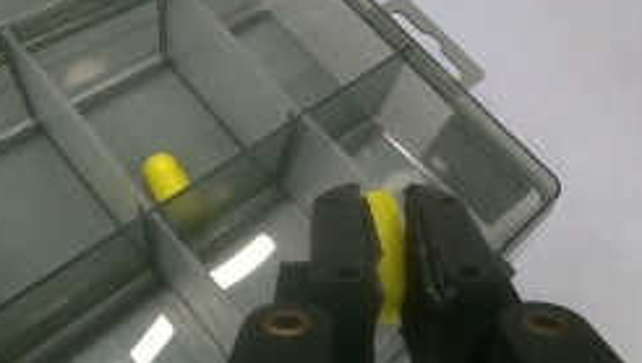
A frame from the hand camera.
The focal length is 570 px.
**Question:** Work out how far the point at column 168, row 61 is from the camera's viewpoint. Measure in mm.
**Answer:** 202

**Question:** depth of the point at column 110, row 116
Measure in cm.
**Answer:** 18.8

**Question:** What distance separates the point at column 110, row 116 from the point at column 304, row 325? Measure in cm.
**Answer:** 14.2

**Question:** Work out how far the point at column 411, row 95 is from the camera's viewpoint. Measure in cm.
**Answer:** 19.1

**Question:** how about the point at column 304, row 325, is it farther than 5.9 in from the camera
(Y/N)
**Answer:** N

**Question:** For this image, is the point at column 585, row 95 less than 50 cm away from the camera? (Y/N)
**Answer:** Y

